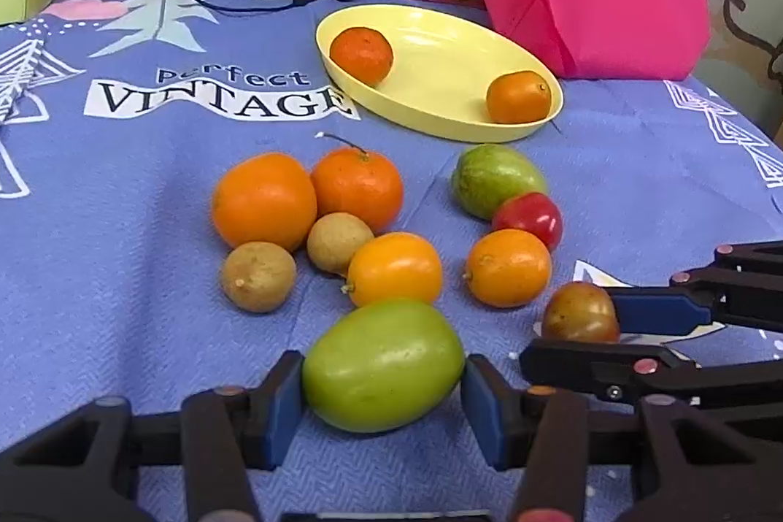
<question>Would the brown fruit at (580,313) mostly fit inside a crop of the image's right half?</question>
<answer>yes</answer>
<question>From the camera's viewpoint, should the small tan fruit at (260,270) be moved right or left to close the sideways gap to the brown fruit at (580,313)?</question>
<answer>right</answer>
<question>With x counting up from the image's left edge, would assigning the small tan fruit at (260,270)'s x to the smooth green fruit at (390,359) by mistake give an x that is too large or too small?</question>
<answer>too small</answer>
